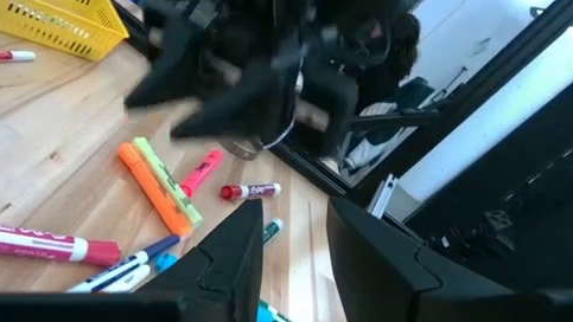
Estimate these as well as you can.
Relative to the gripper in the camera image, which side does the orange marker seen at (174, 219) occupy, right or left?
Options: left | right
left
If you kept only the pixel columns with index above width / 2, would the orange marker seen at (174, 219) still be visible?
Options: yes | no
no
